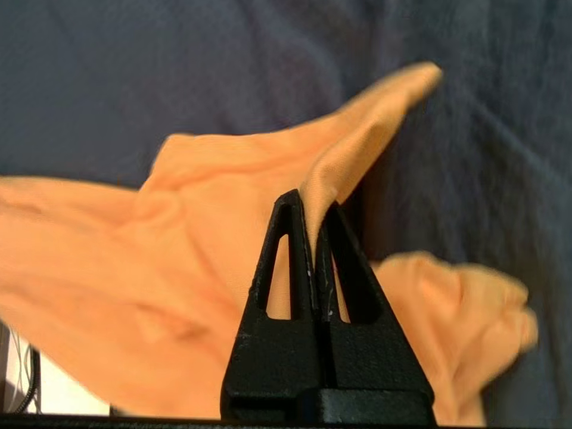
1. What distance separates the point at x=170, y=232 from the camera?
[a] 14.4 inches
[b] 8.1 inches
[b] 8.1 inches
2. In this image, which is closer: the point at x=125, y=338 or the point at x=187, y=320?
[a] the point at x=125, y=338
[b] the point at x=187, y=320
[b] the point at x=187, y=320
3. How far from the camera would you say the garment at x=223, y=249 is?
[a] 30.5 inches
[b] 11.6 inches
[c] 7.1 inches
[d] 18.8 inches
[c] 7.1 inches
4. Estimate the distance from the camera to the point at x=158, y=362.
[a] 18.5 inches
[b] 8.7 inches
[b] 8.7 inches
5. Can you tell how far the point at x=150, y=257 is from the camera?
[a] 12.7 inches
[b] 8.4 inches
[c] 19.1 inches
[b] 8.4 inches
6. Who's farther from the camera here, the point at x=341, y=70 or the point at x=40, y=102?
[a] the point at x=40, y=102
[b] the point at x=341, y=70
[a] the point at x=40, y=102
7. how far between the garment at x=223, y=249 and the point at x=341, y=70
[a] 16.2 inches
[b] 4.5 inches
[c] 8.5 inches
[b] 4.5 inches
